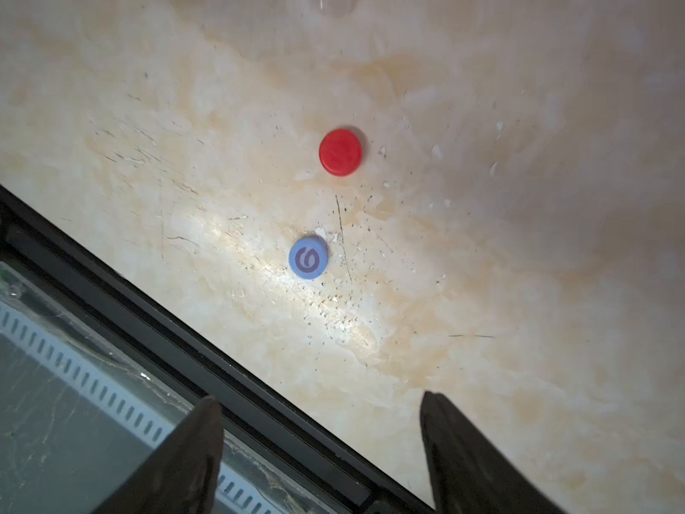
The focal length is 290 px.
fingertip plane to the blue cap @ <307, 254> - 5.4 in
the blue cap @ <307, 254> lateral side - Left
